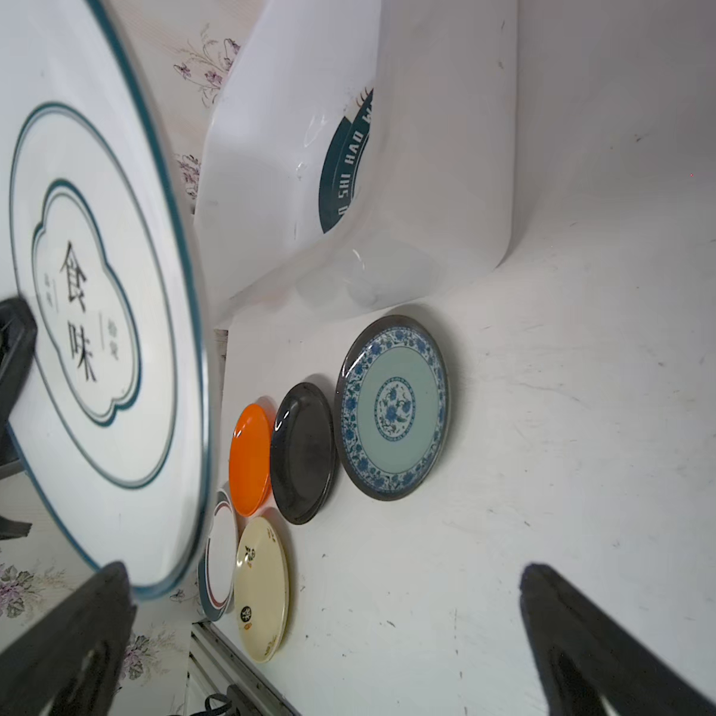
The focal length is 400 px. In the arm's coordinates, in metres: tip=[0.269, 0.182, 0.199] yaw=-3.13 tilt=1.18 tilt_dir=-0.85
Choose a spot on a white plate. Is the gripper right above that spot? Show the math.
White plate: at (70, 227)
Where the gripper would land: (664, 543)
Gap right in the image ≈ -0.047 m
Gap up in the image ≈ 0.096 m
Image right, in the arm's axes = (cos(yaw), sin(yaw)) = (cos(-3.13), sin(-3.13)) = (-1.000, -0.012)
Image up, in the arm's axes = (-sin(yaw), cos(yaw)) = (0.012, -1.000)
Move = gap right × image right + gap up × image up = -0.047 × (-1.000, -0.012) + 0.096 × (0.012, -1.000) = (0.048, -0.095) m
Target = tip + move = (0.269, 0.182) + (0.048, -0.095) = (0.317, 0.087) m
Distance to move = √(0.048² + (-0.095)²) = 0.106 m
Lined up (within 0.02 m)? 0.106 ≥ 0.02, so no
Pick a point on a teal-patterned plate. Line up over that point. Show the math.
Teal-patterned plate: at (392, 394)
Where the gripper would land: (664, 543)
Gap right in the image ≈ -0.180 m
Gap up in the image ≈ 0.104 m
Image right, in the arm's axes = (cos(yaw), sin(yaw)) = (cos(-3.13), sin(-3.13)) = (-1.000, -0.012)
Image up, in the arm's axes = (-sin(yaw), cos(yaw)) = (0.012, -1.000)
Move = gap right × image right + gap up × image up = -0.180 × (-1.000, -0.012) + 0.104 × (0.012, -1.000) = (0.181, -0.102) m
Target = tip + move = (0.269, 0.182) + (0.181, -0.102) = (0.450, 0.080) m
Distance to move = √(0.181² + (-0.102)²) = 0.208 m
Lined up already (within 0.02 m)? 0.208 ≥ 0.02, so no
